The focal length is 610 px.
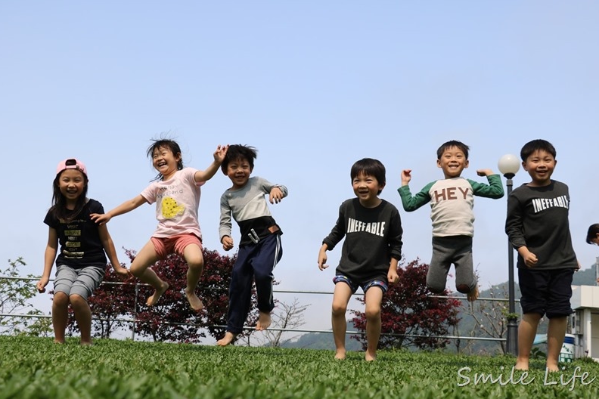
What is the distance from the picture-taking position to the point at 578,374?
4.48 m

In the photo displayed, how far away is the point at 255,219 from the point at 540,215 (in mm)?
2785

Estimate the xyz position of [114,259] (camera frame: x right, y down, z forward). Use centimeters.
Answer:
(-185, 60, 613)

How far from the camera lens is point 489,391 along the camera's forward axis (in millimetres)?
2892

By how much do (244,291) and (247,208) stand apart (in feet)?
2.92

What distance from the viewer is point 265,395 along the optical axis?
2131 mm

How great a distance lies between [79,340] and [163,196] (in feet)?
12.2

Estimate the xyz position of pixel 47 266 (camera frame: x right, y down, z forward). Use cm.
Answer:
(-253, 67, 613)

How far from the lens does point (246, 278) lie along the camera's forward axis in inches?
254

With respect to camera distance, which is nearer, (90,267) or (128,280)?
(90,267)

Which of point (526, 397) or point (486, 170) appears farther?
point (486, 170)

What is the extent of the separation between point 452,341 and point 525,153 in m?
12.1

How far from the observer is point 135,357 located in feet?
13.4

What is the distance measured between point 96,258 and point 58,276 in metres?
0.39

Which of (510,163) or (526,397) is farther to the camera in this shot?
(510,163)

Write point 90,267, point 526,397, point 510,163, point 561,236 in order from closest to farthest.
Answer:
point 526,397 → point 561,236 → point 90,267 → point 510,163

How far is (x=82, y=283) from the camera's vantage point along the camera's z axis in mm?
5885

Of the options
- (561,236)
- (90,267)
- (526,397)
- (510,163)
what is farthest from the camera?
(510,163)

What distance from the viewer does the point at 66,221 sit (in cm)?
607

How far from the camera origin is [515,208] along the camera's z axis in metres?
5.17

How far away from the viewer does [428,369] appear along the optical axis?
4.25 meters

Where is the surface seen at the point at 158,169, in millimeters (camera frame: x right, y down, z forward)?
(-1528, -324, 6631)

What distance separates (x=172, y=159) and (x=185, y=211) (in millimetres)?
712
